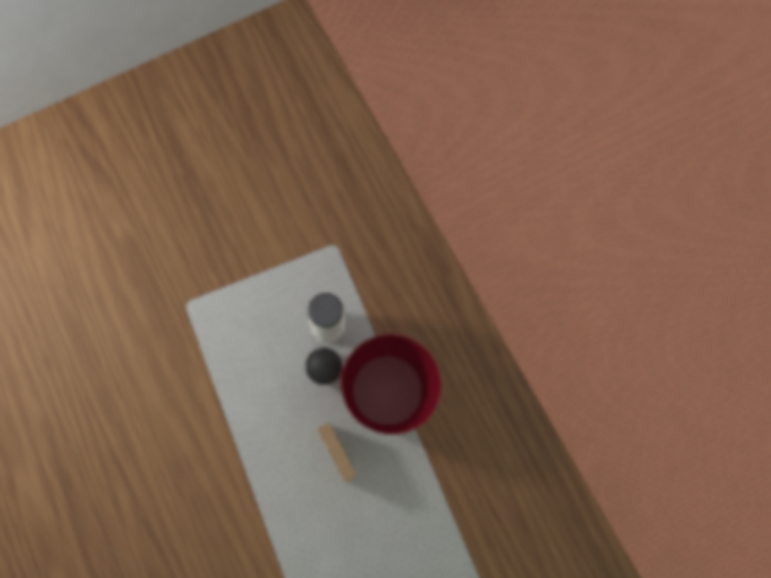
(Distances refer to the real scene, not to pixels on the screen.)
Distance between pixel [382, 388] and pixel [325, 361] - 10.9 cm
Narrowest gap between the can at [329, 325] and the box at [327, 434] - 12.7 cm
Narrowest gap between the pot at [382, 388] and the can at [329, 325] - 3.8 cm
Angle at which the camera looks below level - 76°
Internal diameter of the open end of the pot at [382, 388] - 14.3 cm
